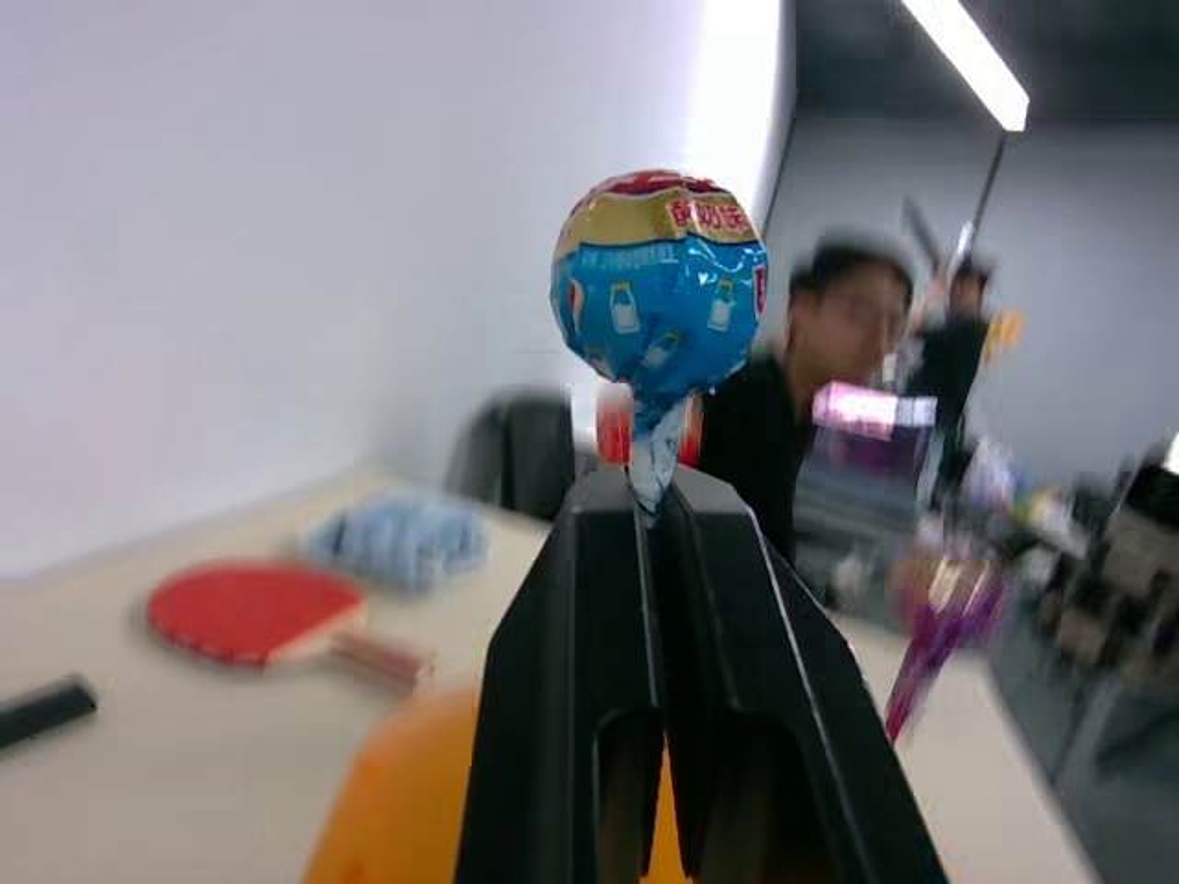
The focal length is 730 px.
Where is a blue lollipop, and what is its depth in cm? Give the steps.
Position in the image: (656, 306)
Edge pixels: (590, 365), (766, 284)
Apparent span = √((766 − 590)² + (365 − 284)²) = 194 px
Real span ≈ 2.4 cm
Distance from the camera = focal length × real span / apparent span = 730 × 2.4 / 194 = 9.0 cm
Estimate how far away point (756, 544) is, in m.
0.075
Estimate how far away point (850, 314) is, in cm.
99.1
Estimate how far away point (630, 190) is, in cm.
9.3
